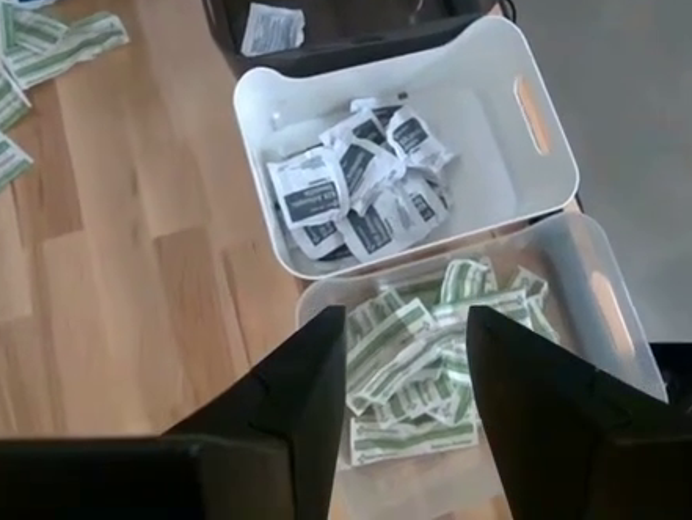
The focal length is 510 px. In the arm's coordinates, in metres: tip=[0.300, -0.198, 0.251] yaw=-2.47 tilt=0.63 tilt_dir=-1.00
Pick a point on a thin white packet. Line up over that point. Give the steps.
Thin white packet: at (309, 181)
Spot straight below the gripper: (353, 358)
Offset right in the picture ≈ -0.033 m
Offset up in the picture ≈ 0.117 m
Picture right, in the arm's axes = (cos(yaw), sin(yaw)) = (cos(-2.47), sin(-2.47)) = (-0.783, -0.622)
Picture up, in the arm's axes = (-sin(yaw), cos(yaw)) = (0.622, -0.783)
Move = offset right × picture right + offset up × picture up = -0.033 × (-0.783, -0.622) + 0.117 × (0.622, -0.783) = (0.099, -0.071) m
New position = tip + move = (0.300, -0.198) + (0.099, -0.071) = (0.399, -0.269) m
Length of the move = √(0.099² + (-0.071)²) = 0.122 m
Lined up before moving (within 0.02 m)? 0.122 ≥ 0.02, so no
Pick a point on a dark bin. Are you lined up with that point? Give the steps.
Dark bin: at (389, 3)
Spot straight below the gripper: (353, 358)
Offset right in the picture ≈ 0.026 m
Offset up in the picture ≈ 0.286 m
Picture right, in the arm's axes = (cos(yaw), sin(yaw)) = (cos(-2.47), sin(-2.47)) = (-0.783, -0.622)
Picture up, in the arm's axes = (-sin(yaw), cos(yaw)) = (0.622, -0.783)
Move = offset right × picture right + offset up × picture up = 0.026 × (-0.783, -0.622) + 0.286 × (0.622, -0.783) = (0.158, -0.240) m
New position = tip + move = (0.300, -0.198) + (0.158, -0.240) = (0.458, -0.438) m
Length of the move = √(0.158² + (-0.240)²) = 0.287 m
Lined up (within 0.02 m)? 0.287 ≥ 0.02, so no
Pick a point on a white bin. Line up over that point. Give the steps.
White bin: at (473, 85)
Spot straight below the gripper: (353, 358)
Offset right in the picture ≈ 0.090 m
Offset up in the picture ≈ 0.206 m
Picture right, in the arm's axes = (cos(yaw), sin(yaw)) = (cos(-2.47), sin(-2.47)) = (-0.783, -0.622)
Picture up, in the arm's axes = (-sin(yaw), cos(yaw)) = (0.622, -0.783)
Move = offset right × picture right + offset up × picture up = 0.090 × (-0.783, -0.622) + 0.206 × (0.622, -0.783) = (0.058, -0.217) m
New position = tip + move = (0.300, -0.198) + (0.058, -0.217) = (0.358, -0.415) m
Length of the move = √(0.058² + (-0.217)²) = 0.225 m
Lined up before moving (within 0.02 m)? 0.225 ≥ 0.02, so no
